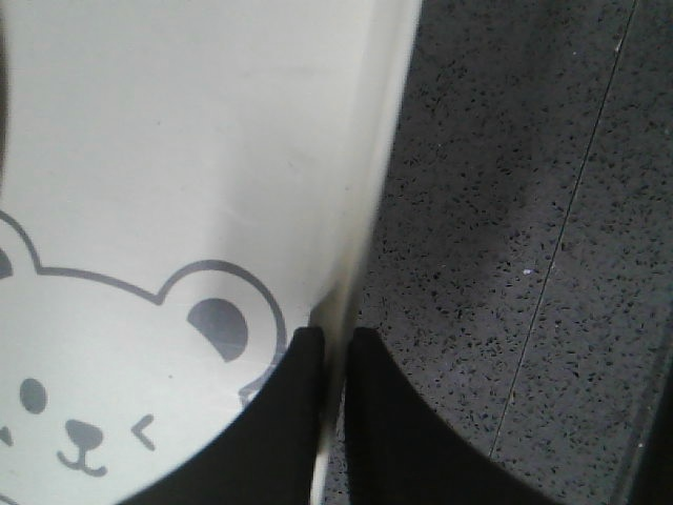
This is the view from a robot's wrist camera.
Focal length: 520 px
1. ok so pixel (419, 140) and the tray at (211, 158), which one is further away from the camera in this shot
Pixel (419, 140).
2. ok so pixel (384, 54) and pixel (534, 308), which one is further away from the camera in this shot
Pixel (534, 308).
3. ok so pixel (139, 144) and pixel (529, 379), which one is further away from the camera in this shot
Pixel (529, 379).
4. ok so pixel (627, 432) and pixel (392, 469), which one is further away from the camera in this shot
Pixel (627, 432).
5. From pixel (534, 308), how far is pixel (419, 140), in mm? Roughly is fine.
95 millimeters.
